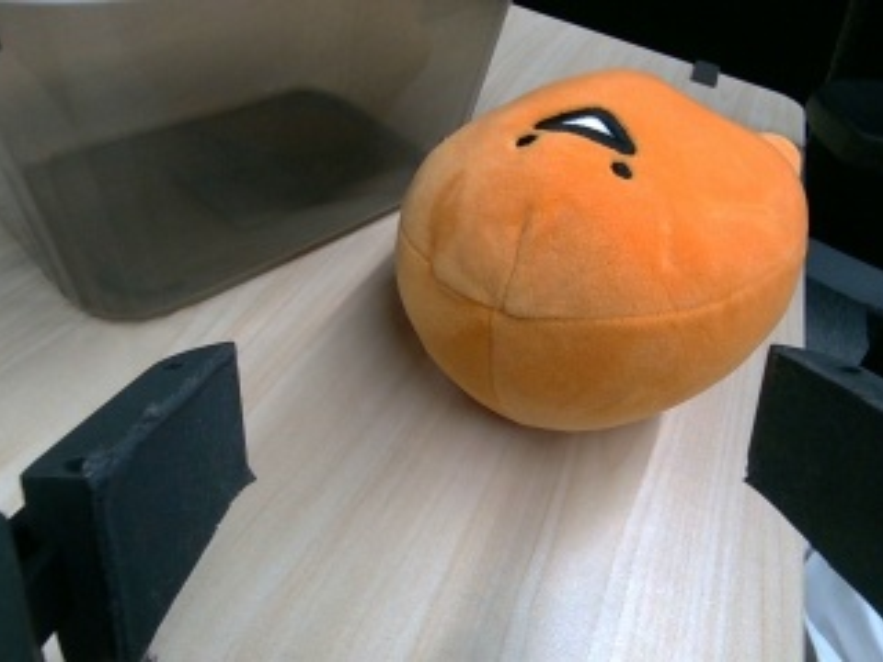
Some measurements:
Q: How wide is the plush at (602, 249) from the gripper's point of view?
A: Somewhere near 109 millimetres.
